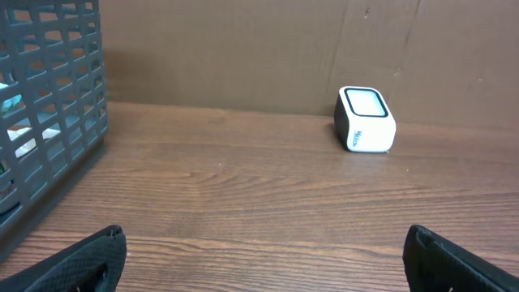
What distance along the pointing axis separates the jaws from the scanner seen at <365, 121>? About 368 millimetres
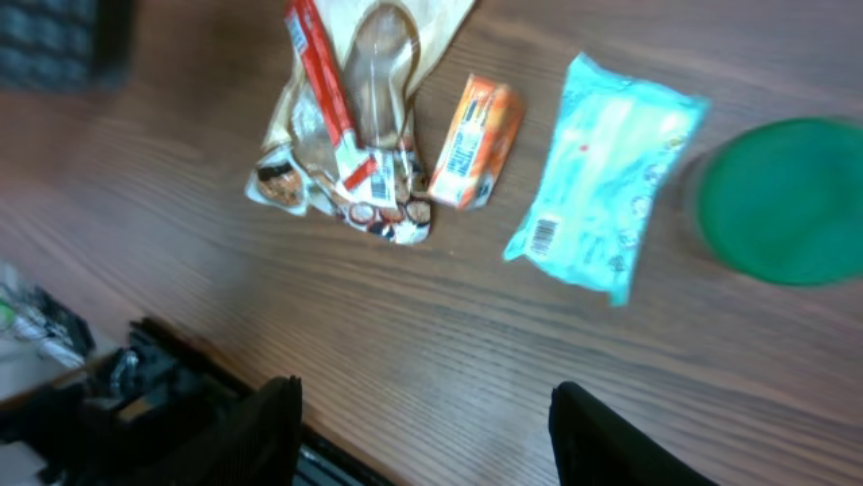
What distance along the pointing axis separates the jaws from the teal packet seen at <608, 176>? About 169 millimetres
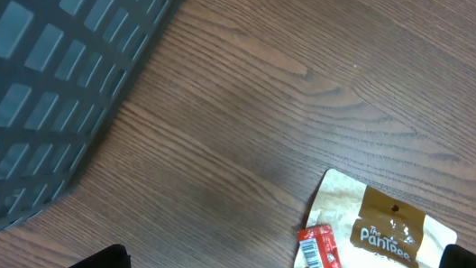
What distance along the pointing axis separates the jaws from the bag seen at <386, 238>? About 150 millimetres
